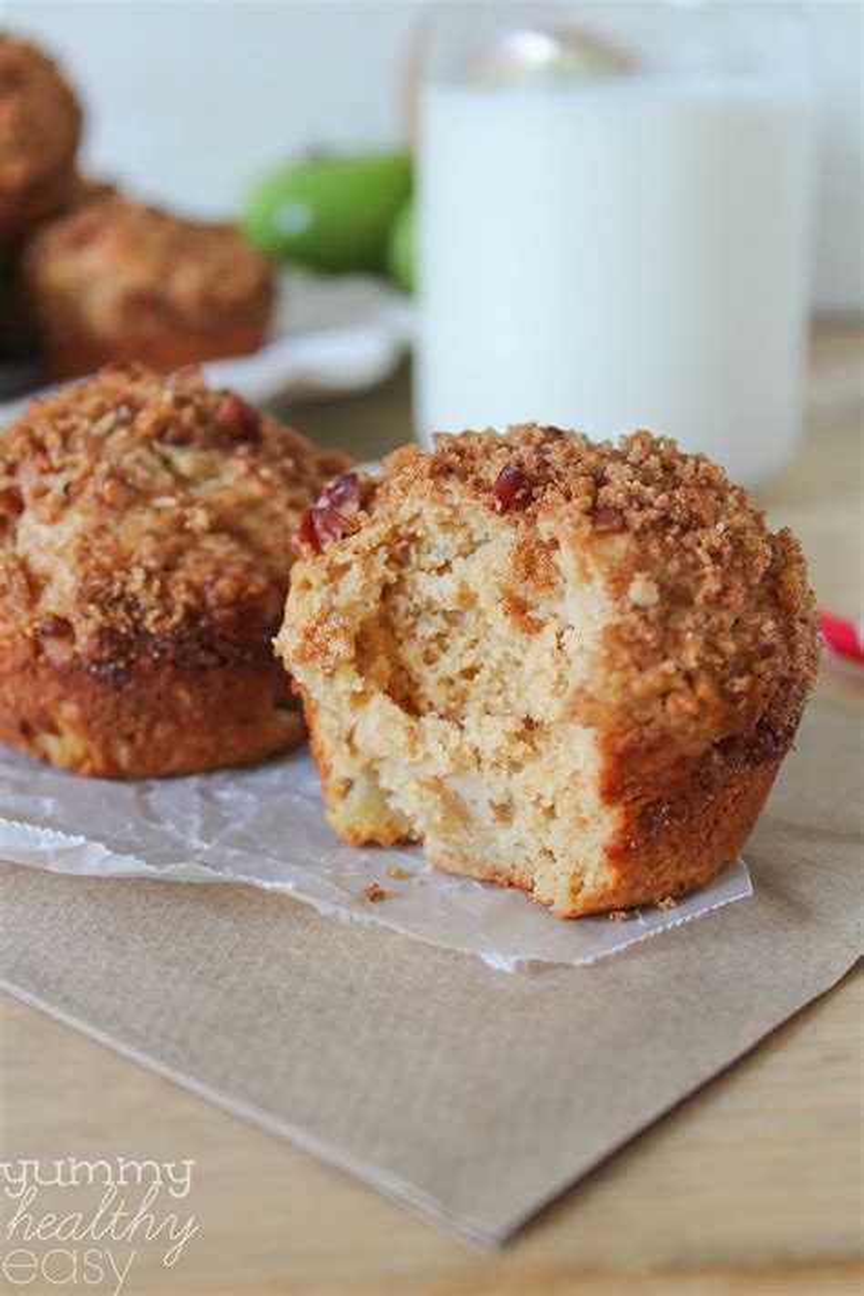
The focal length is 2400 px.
Estimate the bitten muffin seen at (551,660)'s real width, not how big it looks in the image. In centimetres, please. Return JSON.
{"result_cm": 7.2}
How wide do my fingers need to spread to hold the white milk seen at (618,263) (centimetres)? Return JSON.
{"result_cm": 7.6}
Is the white milk seen at (618,263) or the bitten muffin seen at (551,660) the nearer one? Return JSON.
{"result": "bitten muffin"}
